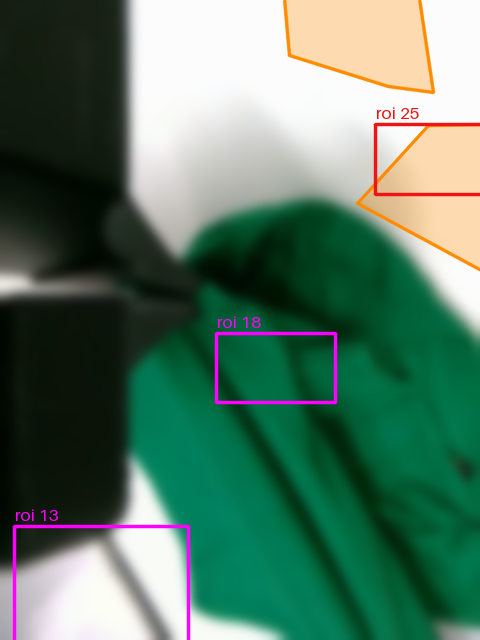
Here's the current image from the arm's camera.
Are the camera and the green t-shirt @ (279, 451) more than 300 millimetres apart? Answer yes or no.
no

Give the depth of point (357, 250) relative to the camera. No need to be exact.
174 millimetres

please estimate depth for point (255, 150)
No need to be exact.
195 millimetres

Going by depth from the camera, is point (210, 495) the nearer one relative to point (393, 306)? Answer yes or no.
no

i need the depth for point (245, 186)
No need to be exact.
204 millimetres

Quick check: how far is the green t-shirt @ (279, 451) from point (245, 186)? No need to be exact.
130 millimetres

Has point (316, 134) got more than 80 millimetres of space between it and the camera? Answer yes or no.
yes

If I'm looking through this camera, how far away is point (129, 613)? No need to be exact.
403 millimetres

